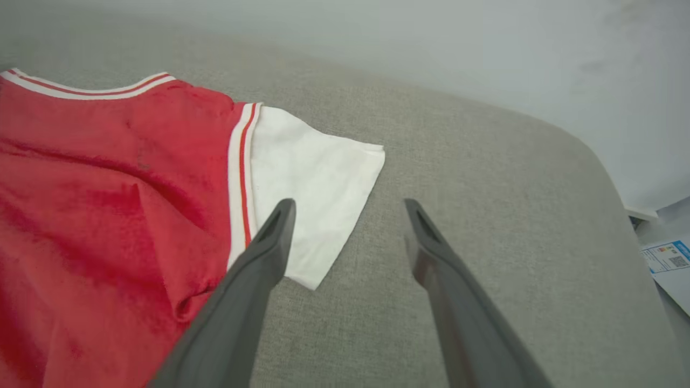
- the spot at x=129, y=91 distance to camera: 23 centimetres
- distance camera to the spot at x=485, y=41: 41 centimetres
- the spot at x=84, y=206 range from camera: 17 centimetres
- the spot at x=152, y=39 z distance from camera: 28 centimetres
- range to the spot at x=387, y=57: 46 centimetres
- the spot at x=84, y=206–the spot at x=129, y=91 distance: 12 centimetres
- closer: the spot at x=487, y=189 or the spot at x=560, y=78: the spot at x=487, y=189
